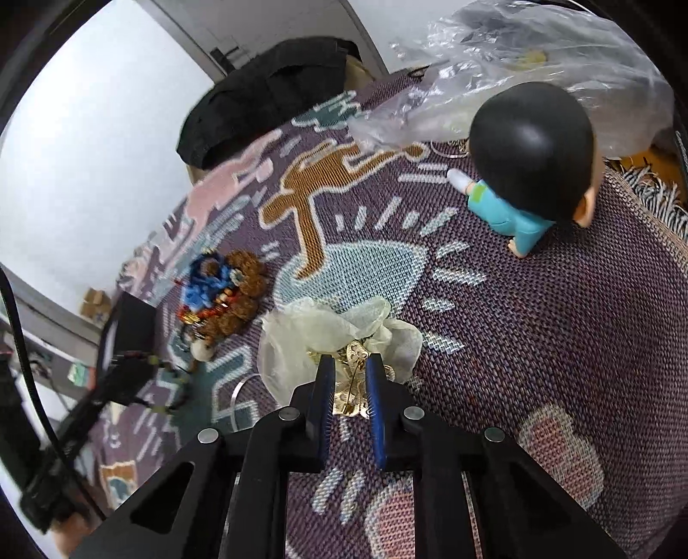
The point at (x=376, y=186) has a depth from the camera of 202 mm.
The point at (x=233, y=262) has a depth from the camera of 216 mm.
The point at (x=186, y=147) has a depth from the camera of 481 mm.
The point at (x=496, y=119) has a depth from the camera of 74 mm.
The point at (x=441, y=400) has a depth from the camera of 110 mm.
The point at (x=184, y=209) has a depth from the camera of 388 mm.
